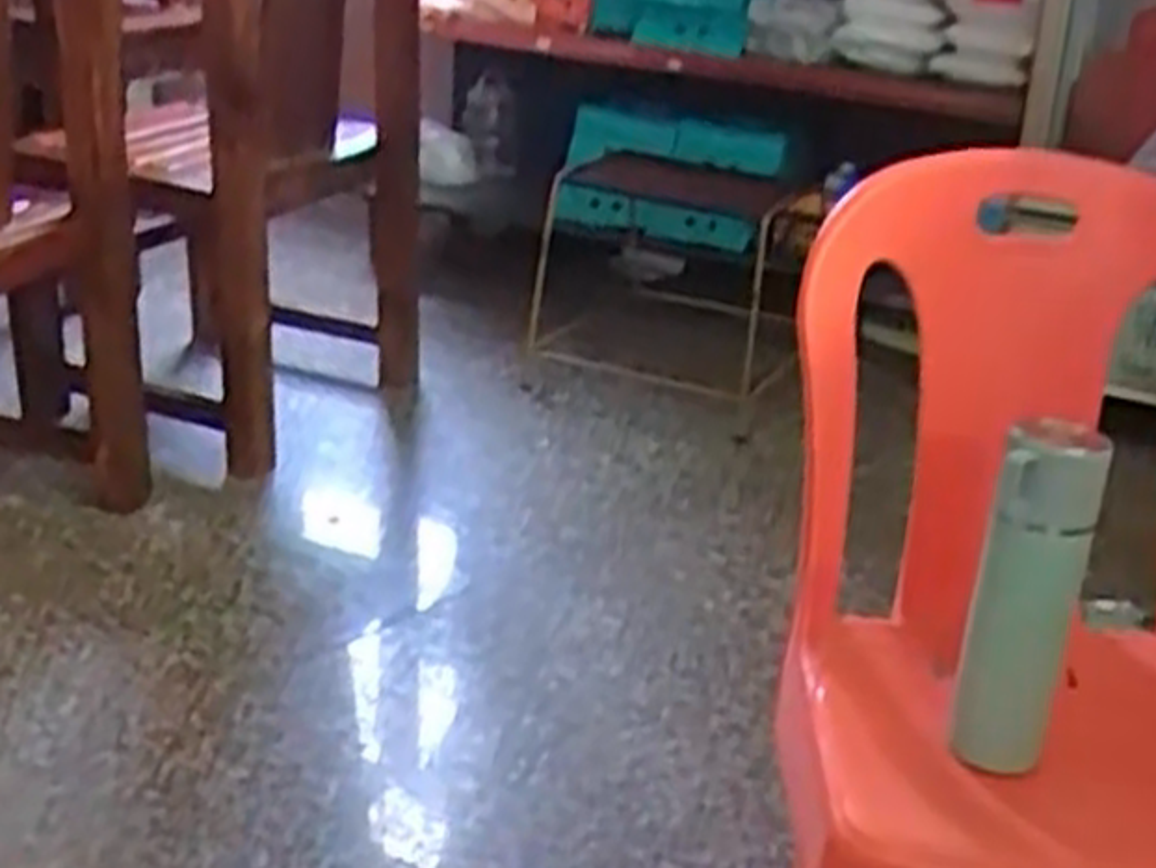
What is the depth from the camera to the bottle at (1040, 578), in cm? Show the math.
Edge pixels: (1064, 422), (989, 774)
True span across the view ≈ 24.2 cm
Span in the image = sqrt((1064 - 989)^2 + (774 - 422)^2) = 360 px
Focal length ≈ 1420 px
Distance = focal length * true span / span in the image = 1420 * 24.2 / 360 = 95.5 cm
